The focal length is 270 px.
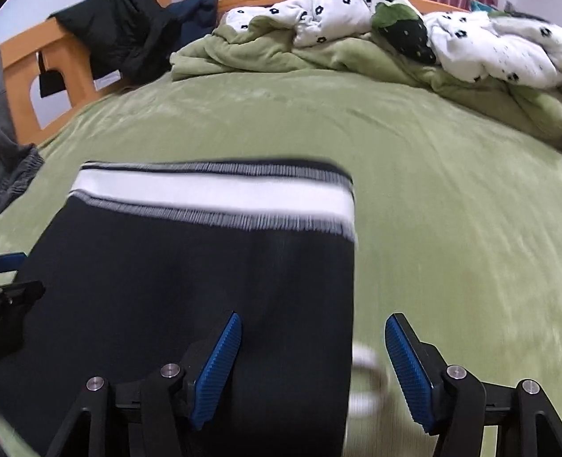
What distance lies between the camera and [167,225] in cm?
17.0

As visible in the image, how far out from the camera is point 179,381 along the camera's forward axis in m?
0.068

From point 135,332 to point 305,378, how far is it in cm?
9.8

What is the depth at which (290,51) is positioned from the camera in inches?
23.96

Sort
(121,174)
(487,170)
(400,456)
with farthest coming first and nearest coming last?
(487,170), (121,174), (400,456)

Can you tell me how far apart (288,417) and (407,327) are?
0.061 meters

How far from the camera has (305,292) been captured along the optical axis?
0.400 feet

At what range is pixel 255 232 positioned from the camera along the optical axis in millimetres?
148

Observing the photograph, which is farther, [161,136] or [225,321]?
[161,136]

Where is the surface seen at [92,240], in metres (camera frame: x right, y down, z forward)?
(-0.153, 0.007, 0.181)

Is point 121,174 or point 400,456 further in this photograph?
point 121,174

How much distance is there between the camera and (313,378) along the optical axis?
9.9cm

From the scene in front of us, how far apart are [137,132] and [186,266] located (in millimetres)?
415

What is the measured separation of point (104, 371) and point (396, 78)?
69.7 cm

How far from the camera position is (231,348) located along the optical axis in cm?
10.0

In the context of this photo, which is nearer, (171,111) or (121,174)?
(121,174)

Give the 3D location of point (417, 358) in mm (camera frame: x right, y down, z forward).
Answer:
(45, 43, 75)

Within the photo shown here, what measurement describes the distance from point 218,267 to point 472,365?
0.555 ft

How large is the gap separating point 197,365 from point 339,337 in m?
0.062

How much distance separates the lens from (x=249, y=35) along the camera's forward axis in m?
0.594

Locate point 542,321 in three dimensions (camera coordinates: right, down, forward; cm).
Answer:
(20.6, 7.1, 13.2)

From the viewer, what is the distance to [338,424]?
0.089 metres

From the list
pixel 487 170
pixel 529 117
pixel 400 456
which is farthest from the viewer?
pixel 529 117
